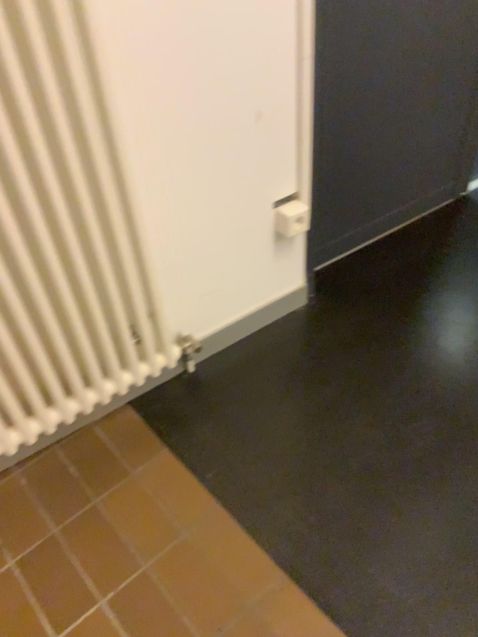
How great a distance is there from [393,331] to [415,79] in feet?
2.54

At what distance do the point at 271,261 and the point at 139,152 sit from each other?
545 millimetres

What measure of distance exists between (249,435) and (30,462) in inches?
21.8

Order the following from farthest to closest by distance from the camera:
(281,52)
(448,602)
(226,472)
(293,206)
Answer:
(293,206), (226,472), (281,52), (448,602)

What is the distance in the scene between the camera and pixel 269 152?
1.31m

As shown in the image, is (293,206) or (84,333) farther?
(293,206)

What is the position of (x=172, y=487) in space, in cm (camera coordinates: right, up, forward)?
(-16, -41, 126)

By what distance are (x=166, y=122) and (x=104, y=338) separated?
493mm

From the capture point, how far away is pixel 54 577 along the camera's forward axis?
3.68ft

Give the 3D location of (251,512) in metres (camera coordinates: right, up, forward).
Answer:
(0.03, -0.45, 1.19)

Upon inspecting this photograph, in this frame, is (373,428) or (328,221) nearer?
(373,428)

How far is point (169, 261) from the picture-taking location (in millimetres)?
1309

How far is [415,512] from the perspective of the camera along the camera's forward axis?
1.16 m

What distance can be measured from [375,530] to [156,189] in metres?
0.88

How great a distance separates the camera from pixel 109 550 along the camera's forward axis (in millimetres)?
1155

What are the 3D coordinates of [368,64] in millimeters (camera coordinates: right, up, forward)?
(366, 692, 1494)

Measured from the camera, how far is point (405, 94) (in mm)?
1641

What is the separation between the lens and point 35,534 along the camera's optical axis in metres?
1.20

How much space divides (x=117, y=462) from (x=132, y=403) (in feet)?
0.62

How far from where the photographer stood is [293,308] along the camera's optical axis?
1665 millimetres

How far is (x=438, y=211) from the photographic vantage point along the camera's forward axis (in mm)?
2031

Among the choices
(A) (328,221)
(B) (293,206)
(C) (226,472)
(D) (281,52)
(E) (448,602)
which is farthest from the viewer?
(A) (328,221)
